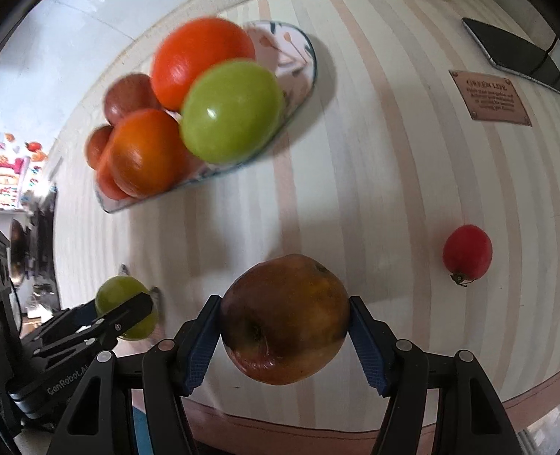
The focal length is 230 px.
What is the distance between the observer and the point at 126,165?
0.117m

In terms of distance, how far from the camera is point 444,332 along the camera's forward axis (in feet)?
0.347

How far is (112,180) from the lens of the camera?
149 millimetres

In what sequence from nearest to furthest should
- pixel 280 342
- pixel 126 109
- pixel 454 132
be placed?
pixel 280 342
pixel 454 132
pixel 126 109

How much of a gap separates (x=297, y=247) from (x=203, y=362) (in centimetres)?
9.1

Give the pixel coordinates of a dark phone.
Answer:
[515,52]

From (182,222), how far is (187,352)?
13.6cm

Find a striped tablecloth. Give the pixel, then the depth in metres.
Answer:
(396, 174), 0.125 metres

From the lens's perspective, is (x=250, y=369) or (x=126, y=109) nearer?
(x=250, y=369)

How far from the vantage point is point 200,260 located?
17.2cm

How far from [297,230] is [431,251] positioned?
86 mm

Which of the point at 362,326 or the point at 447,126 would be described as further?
the point at 447,126

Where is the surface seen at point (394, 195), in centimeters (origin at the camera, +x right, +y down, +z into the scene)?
(6.9, -2.0, 12.5)

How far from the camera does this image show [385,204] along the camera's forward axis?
127 millimetres

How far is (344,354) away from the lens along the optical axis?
0.421 feet

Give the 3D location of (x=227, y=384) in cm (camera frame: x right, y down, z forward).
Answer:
(-4.6, 13.3, 15.8)

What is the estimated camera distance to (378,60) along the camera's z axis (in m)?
0.130

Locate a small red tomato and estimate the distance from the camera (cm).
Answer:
(466, 253), 9.3 cm

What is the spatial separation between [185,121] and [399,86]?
143 mm

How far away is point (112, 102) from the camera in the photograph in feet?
0.488
